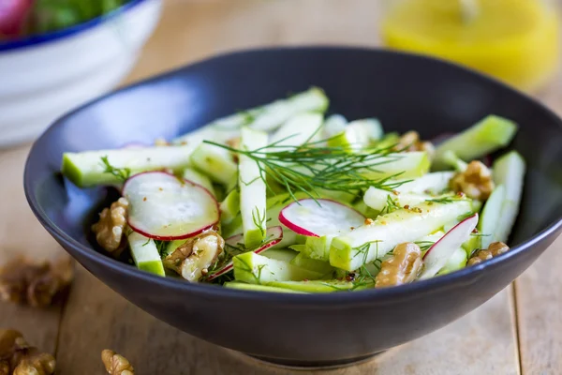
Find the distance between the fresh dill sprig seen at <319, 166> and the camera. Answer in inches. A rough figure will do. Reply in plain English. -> The range from the camera to the fresh dill sprig seen at <319, 166> is 16 inches.
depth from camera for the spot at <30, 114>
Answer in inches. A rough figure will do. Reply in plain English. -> As far as I can tell, the spot at <30, 114> is 21 inches from the camera.
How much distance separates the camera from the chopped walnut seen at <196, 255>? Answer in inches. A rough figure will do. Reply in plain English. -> The camera sees the chopped walnut seen at <196, 255> at a depth of 14 inches.
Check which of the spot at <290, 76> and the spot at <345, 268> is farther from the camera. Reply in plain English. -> Between the spot at <290, 76> and the spot at <345, 268>, the object deeper in the scene is the spot at <290, 76>.
